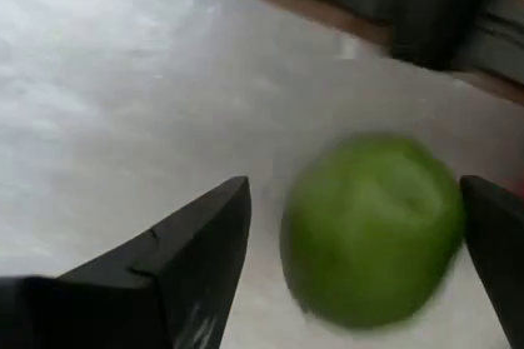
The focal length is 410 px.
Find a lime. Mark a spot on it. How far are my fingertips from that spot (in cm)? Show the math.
Where the fingertips would meet: at (357, 195), depth ≈ 10.9 cm
Lime: at (372, 222), depth ≈ 8.8 cm
Forward = object depth - fingertip depth = 8.8 - 10.9 = -2.1 cm
Right of the fingertips ≈ 0.1 cm
Down from the fingertips ≈ 0.2 cm
Straight-line distance = √(forward² + right² + down²) = √((-2.1)² + 0.1² + 0.2²) = 2.1 cm
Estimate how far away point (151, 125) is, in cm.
11.4
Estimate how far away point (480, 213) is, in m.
0.094
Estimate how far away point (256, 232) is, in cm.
12.8
